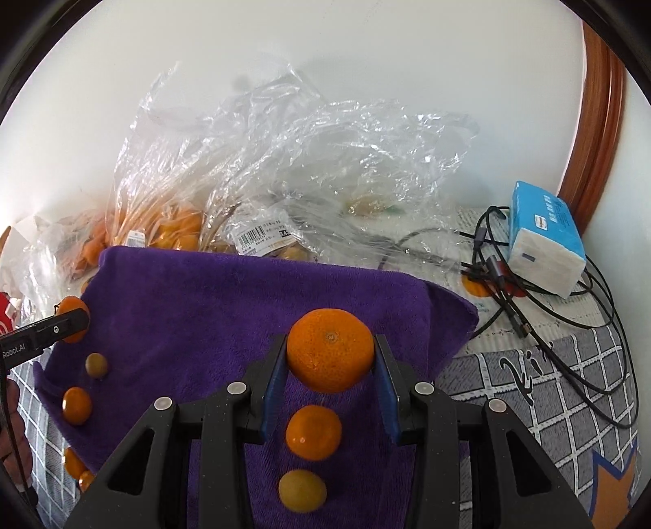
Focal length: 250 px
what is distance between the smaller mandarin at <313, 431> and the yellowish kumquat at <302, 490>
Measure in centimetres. 3.5
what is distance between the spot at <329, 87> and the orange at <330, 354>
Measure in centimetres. 26.2
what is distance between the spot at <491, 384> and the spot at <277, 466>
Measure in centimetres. 15.2
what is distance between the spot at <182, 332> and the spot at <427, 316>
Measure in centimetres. 19.0
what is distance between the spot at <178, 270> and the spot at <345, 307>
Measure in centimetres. 15.7
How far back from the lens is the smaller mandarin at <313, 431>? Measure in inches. 4.4
